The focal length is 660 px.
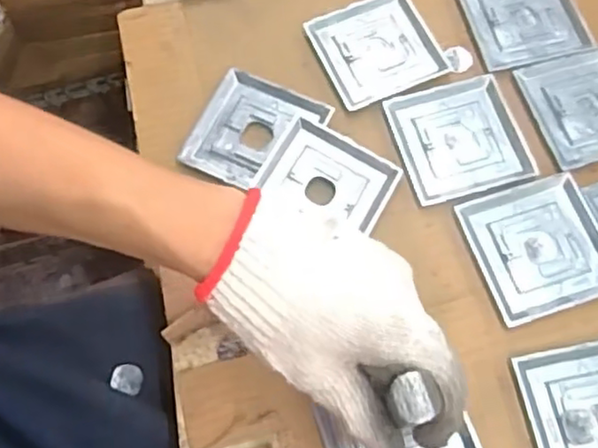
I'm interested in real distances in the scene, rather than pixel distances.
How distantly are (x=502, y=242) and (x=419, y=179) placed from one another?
2.88 inches

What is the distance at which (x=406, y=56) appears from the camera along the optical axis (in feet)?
1.702

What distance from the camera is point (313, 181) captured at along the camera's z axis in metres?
0.478

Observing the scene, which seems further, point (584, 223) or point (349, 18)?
point (349, 18)

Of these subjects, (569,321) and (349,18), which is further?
(349,18)

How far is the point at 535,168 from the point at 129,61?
1.081 ft

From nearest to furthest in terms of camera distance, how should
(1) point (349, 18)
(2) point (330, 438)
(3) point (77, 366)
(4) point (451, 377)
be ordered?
(4) point (451, 377) < (2) point (330, 438) < (3) point (77, 366) < (1) point (349, 18)

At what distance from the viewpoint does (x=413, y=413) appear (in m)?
0.310

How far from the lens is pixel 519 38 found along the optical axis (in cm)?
52.1

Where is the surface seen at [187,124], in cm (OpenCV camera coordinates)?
(-8.6, -7.8, 50.2)

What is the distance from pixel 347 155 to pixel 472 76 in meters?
0.122

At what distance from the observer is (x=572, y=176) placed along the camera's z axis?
0.476 metres

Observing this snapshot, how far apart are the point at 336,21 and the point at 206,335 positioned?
27.0 centimetres

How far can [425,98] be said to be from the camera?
0.502 meters

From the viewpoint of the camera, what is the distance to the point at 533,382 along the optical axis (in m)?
0.428

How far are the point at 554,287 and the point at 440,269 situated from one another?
76 mm

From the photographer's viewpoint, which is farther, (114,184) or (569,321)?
(569,321)

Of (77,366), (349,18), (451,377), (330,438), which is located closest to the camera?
(451,377)

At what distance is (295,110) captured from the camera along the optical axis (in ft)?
1.641

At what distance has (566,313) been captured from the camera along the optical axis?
44.1 cm

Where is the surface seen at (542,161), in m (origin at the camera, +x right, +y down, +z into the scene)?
(0.180, -0.047, 0.482)

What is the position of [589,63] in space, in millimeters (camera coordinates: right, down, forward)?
(229, -127, 509)

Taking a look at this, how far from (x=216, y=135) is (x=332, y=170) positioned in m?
0.094
